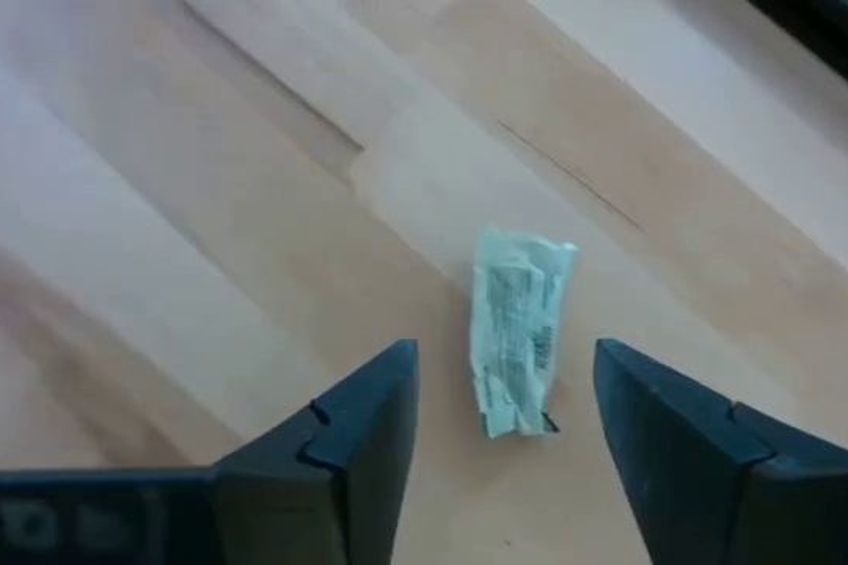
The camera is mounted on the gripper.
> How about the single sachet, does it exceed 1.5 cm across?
Yes
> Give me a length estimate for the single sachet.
6.1 cm
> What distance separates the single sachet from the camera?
14.9 cm
